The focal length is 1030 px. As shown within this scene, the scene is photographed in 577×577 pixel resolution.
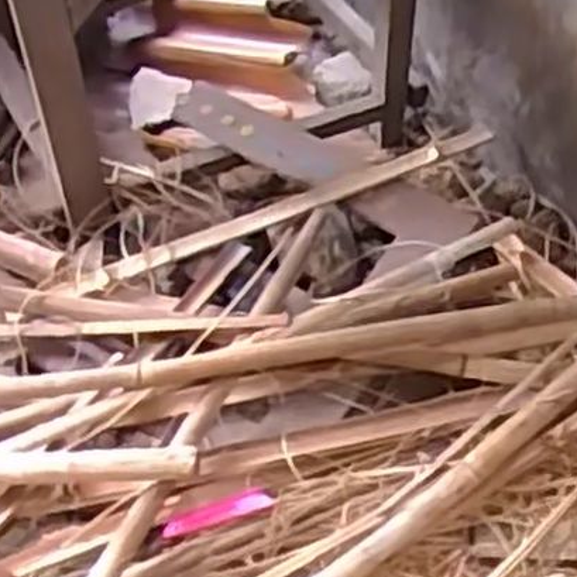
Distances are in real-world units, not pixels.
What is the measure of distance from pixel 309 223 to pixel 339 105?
0.24 metres

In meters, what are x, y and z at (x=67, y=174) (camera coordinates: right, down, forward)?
(-0.245, -0.127, 1.148)

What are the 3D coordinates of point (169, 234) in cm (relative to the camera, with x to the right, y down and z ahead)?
(-12.9, -5.9, 113.5)

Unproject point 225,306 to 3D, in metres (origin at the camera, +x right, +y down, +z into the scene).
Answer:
(-0.065, 0.018, 1.066)

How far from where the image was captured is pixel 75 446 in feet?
3.09

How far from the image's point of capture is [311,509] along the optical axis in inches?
37.70

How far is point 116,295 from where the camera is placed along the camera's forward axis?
1.10 meters

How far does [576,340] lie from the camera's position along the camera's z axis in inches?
40.29

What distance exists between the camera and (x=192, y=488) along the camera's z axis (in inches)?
37.66

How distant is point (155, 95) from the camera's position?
55.86 inches

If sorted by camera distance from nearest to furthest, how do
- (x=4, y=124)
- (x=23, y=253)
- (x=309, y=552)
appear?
(x=309, y=552)
(x=23, y=253)
(x=4, y=124)

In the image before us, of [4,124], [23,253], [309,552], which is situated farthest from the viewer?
[4,124]

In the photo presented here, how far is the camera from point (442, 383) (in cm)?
102.2

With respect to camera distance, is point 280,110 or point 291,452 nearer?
point 291,452

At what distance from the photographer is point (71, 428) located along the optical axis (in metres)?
0.95

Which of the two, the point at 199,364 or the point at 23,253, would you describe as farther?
the point at 23,253

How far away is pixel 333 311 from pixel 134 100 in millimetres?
553

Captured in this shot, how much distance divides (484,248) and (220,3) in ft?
1.90

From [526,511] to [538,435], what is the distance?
0.07 metres

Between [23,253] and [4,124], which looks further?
[4,124]

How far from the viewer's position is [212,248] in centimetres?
110.6

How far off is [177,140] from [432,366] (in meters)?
0.47

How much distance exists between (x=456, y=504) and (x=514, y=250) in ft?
0.98
